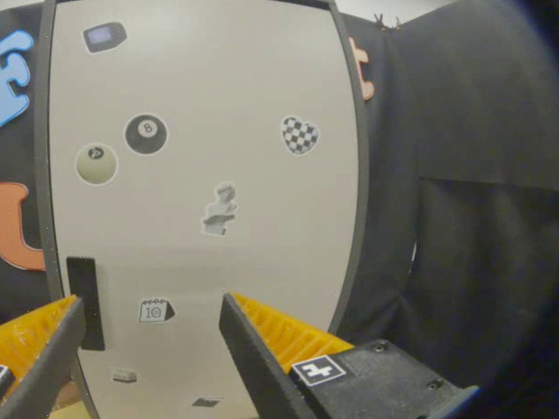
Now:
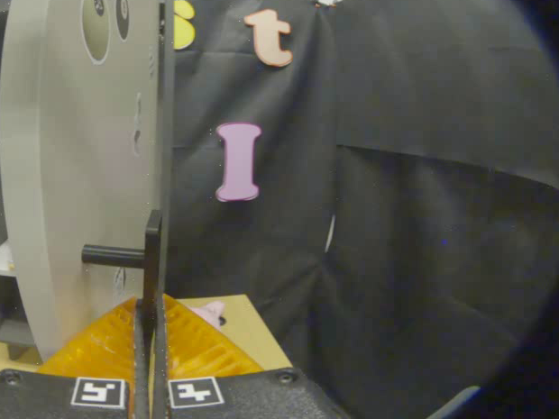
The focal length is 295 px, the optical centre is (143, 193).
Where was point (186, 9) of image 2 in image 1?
hidden
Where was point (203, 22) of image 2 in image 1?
hidden
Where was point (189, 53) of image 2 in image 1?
hidden
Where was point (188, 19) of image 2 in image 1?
hidden
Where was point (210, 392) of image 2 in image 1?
on the gripper
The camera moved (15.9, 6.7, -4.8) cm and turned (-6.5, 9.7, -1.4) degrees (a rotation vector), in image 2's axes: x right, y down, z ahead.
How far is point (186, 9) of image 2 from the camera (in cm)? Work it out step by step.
In image 1: hidden, so can't triangulate
Depth by eye ~ 84.1 cm
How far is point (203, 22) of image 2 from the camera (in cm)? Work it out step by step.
In image 1: hidden, so can't triangulate
Depth by eye ~ 86.3 cm
